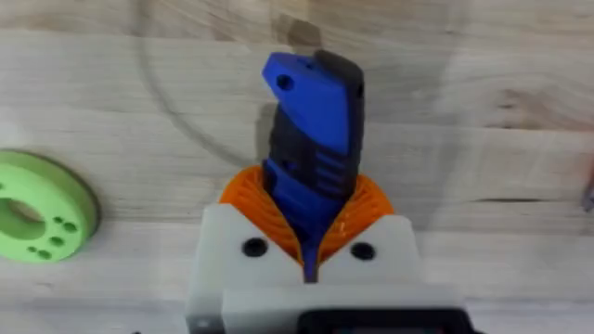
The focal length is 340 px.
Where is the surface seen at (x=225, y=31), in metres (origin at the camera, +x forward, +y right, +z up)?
(0.189, -0.042, 0.073)

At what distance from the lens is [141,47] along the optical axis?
0.193 metres

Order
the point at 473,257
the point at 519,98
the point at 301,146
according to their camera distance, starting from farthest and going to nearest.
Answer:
the point at 473,257, the point at 519,98, the point at 301,146

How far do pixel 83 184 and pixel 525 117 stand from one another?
1.005 ft

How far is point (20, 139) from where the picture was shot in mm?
222

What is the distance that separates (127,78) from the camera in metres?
0.203

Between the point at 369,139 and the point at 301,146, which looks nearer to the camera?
the point at 301,146

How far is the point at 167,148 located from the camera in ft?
0.750

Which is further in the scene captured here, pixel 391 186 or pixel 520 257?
pixel 520 257

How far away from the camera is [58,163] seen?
23.2 cm

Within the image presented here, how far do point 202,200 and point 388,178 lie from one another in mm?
137

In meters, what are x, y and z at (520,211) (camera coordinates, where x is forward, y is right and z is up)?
(0.264, 0.171, -0.039)

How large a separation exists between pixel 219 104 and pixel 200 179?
0.060m

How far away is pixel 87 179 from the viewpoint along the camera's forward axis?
0.786ft

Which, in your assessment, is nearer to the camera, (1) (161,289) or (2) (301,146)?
(2) (301,146)

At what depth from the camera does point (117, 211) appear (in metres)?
0.255

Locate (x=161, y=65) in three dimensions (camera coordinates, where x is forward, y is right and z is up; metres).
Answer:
(0.199, -0.081, 0.057)

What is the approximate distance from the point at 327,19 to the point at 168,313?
0.290m

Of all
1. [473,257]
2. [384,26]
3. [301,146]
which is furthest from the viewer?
[473,257]

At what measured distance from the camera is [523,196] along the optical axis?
256 millimetres

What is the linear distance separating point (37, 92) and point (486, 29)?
0.268 metres

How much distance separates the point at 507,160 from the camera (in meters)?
0.239

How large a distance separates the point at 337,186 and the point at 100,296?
263 millimetres
